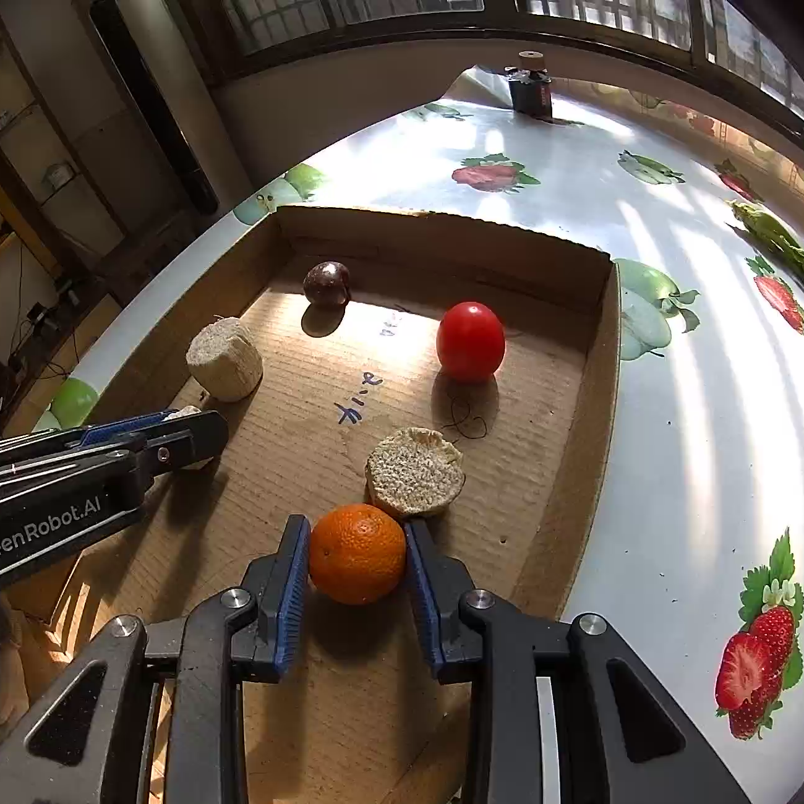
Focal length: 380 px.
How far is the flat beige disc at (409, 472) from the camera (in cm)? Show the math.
True size ≈ 3.1 cm
Edge pixels: (364, 478), (461, 466)
Apparent size = √((461 - 364)² + (478 - 466)²) = 98 px
Distance from the camera = focal length · true size / apparent size = 380 · 3.1 / 98 = 12.0 cm
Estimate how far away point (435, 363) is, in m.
0.162
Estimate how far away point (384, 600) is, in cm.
12.0
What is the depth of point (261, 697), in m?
0.110
